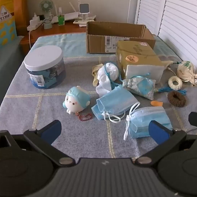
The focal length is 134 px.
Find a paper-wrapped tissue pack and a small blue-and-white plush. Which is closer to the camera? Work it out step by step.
Paper-wrapped tissue pack: pixel (140, 59), depth ~ 30.1 cm
Small blue-and-white plush: pixel (76, 101), depth ~ 23.6 cm
Comparison: 23.6 < 30.1
Answer: small blue-and-white plush
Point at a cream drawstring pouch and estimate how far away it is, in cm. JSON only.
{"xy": [186, 70], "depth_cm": 34.4}
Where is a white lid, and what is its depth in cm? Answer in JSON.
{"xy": [45, 67], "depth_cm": 26.5}
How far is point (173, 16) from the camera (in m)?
0.47
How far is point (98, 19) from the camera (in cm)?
100.6
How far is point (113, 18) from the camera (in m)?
1.02
